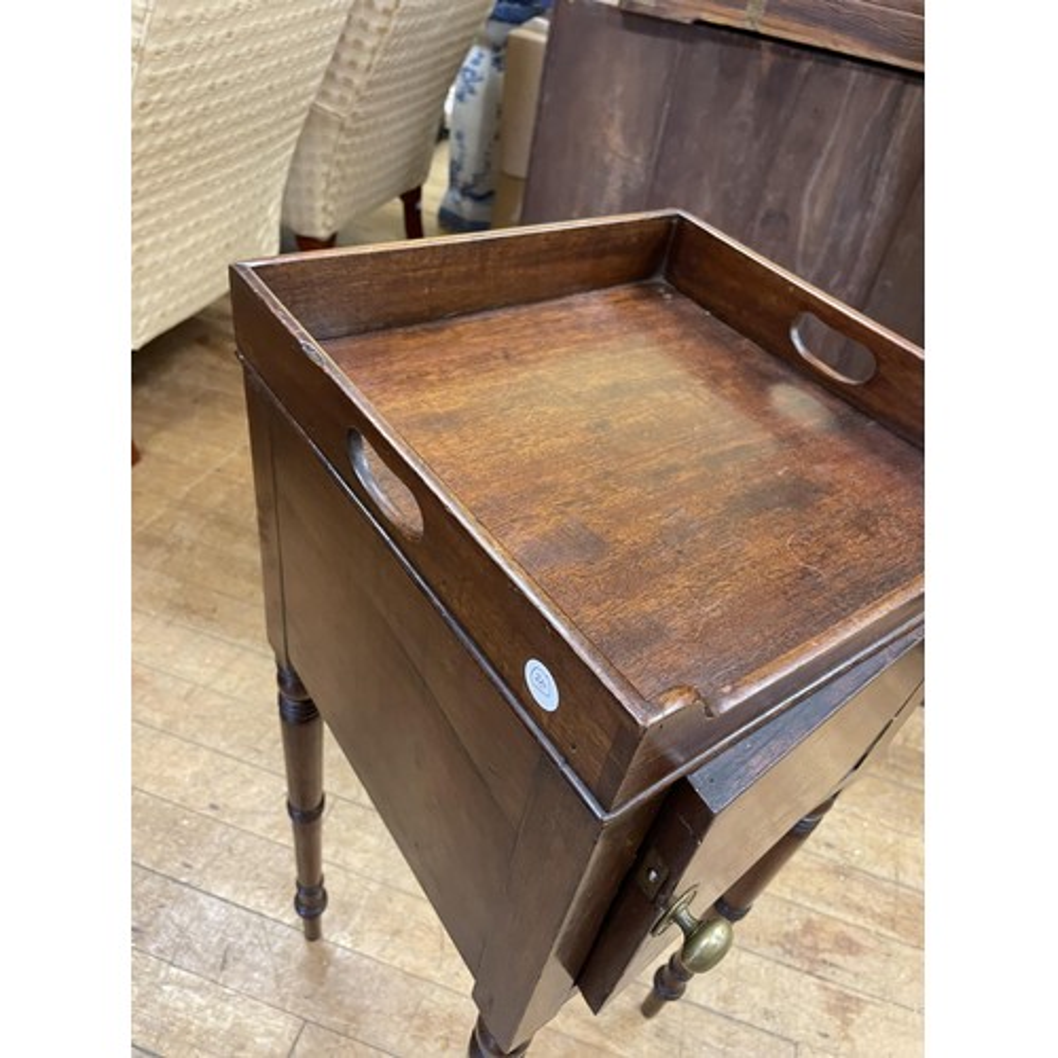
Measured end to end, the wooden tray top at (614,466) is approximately 0.426m.
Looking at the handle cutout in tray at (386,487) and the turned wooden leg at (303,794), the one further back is the turned wooden leg.
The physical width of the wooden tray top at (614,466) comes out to 0.281m.
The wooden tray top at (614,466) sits 0.719m from the camera.
